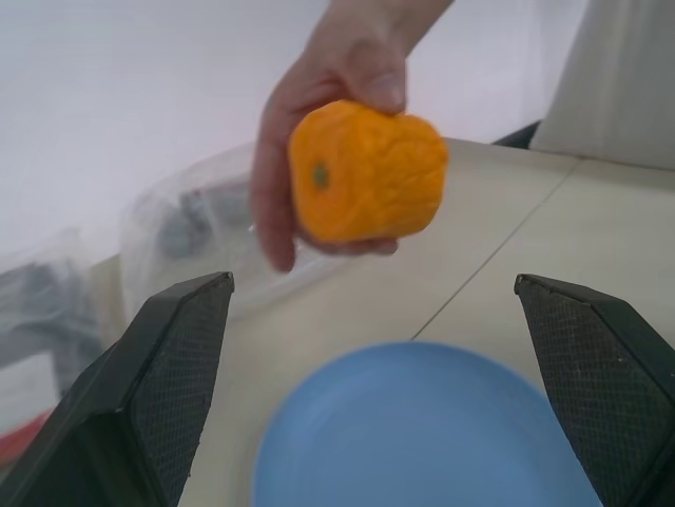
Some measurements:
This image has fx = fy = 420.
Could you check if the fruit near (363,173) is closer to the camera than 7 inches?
Yes
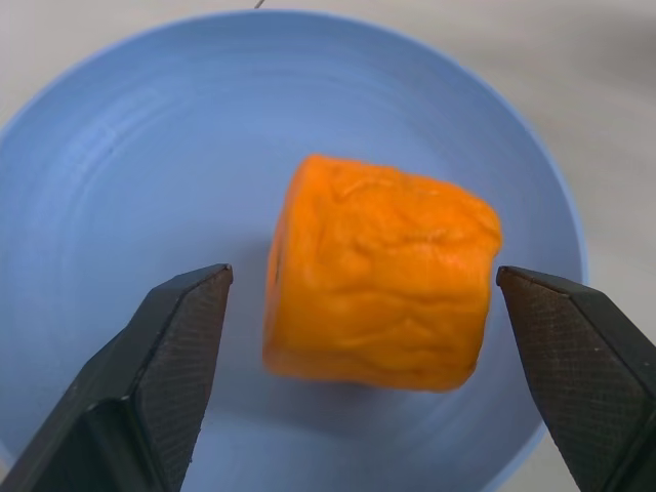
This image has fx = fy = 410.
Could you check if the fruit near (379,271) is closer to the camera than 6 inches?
Yes
